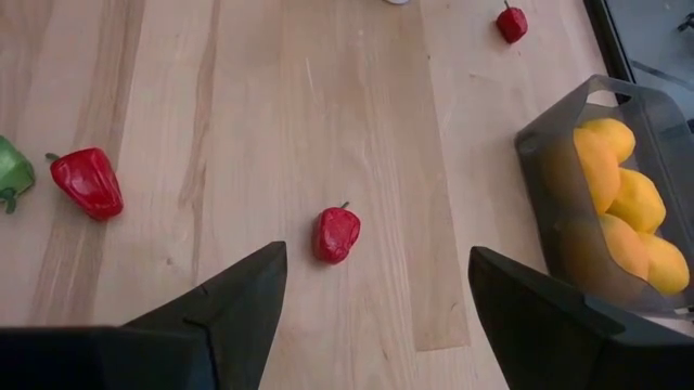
> Suppose the yellow fruit at pixel (668, 270) gets towed away from the green pepper at pixel (17, 178). Which side of the yellow fruit at pixel (668, 270) is at the back, right or left?
left
> Moving straight from the camera at a steady speed, which of the yellow fruit at pixel (668, 270) or the green pepper at pixel (17, 178) would be reached later?
the yellow fruit
> Would a block dropped immediately to the image-right of the red pepper at pixel (82, 173) crowd the space between the red pepper at pixel (82, 173) and the yellow fruit at pixel (668, 270)?
yes
> If depth is the z coordinate along the optical axis, pointing away from the lens, is the depth of the red pepper at pixel (82, 173) lower than that of the yellow fruit at pixel (668, 270)?
yes
> If the gripper must move away from the green pepper at pixel (17, 178), should it shift left or right in this view?
right
